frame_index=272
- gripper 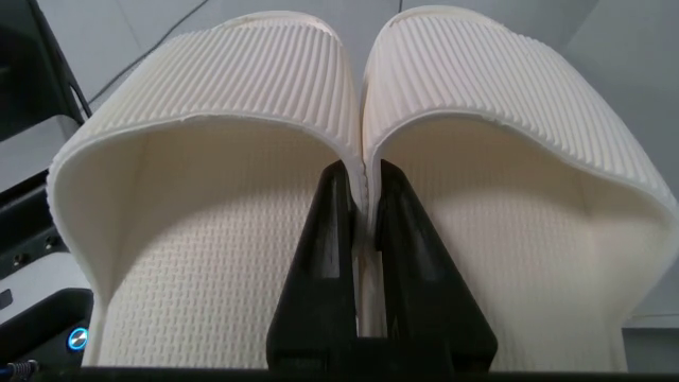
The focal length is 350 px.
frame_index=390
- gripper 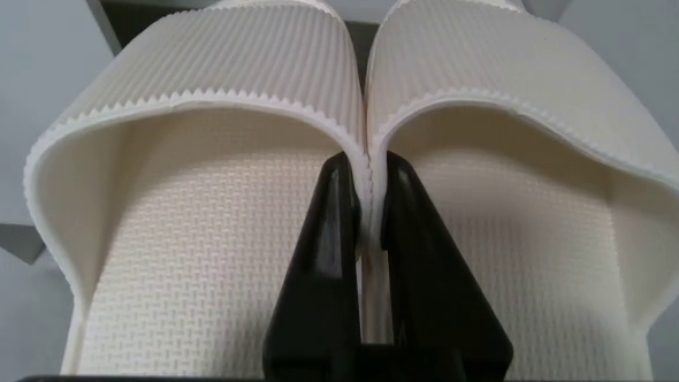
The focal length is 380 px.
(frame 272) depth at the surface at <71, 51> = 88.5cm
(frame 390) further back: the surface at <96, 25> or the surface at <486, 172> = The surface at <96, 25>
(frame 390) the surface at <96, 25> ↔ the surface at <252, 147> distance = 9.6cm
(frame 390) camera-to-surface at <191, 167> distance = 16.2cm
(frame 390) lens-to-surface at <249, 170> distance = 16.0cm
